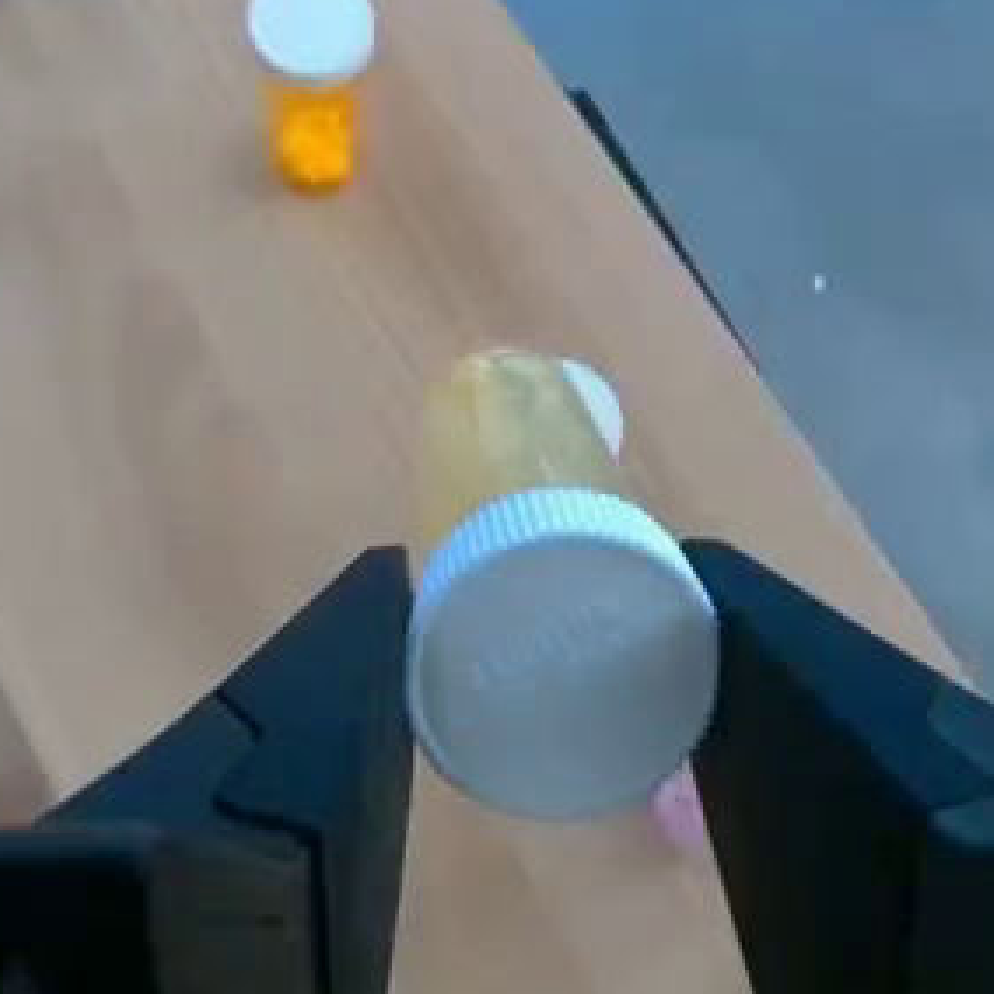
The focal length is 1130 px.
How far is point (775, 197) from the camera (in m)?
1.420
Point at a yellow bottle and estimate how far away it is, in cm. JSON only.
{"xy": [309, 15], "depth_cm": 23.7}
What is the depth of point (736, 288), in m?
1.381
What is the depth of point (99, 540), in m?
0.264
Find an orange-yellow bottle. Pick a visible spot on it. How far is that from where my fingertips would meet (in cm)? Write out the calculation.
Where the fingertips would meet: at (555, 591), depth ≈ 10.9 cm
Orange-yellow bottle: at (568, 624), depth ≈ 9.0 cm
Forward = object depth − fingertip depth = 9.0 − 10.9 = -1.9 cm
Right of the fingertips ≈ -0.1 cm
Down from the fingertips ≈ -0.1 cm
Total distance = √(forward² + right² + down²) = √((-1.9)² + (-0.1)² + (-0.1)²) = 1.9 cm
